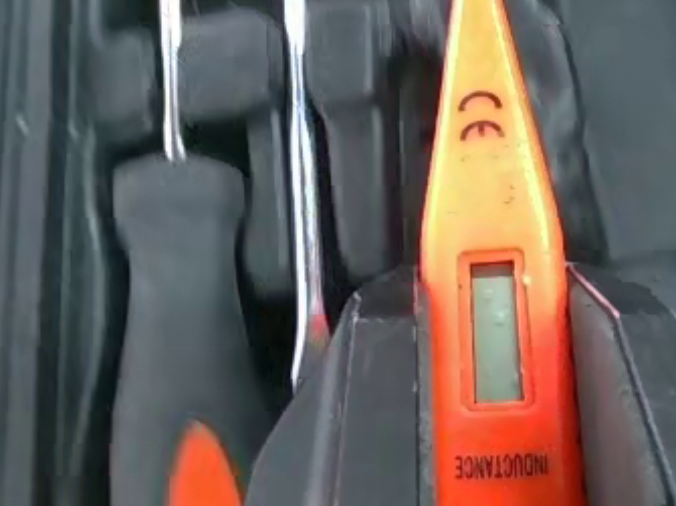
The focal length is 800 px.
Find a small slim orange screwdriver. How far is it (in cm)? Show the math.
Location: (479, 170)
Edge pixels: (426, 301), (568, 297)
Size in the image = √((568 − 426)² + (301 − 297)²) = 142 px
Actual size ≈ 1.6 cm
Distance = focal length × actual size ÷ size in the image = 800 × 1.6 ÷ 142 = 9.0 cm
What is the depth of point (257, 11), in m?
0.15
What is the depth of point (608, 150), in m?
0.14
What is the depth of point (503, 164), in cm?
9.4
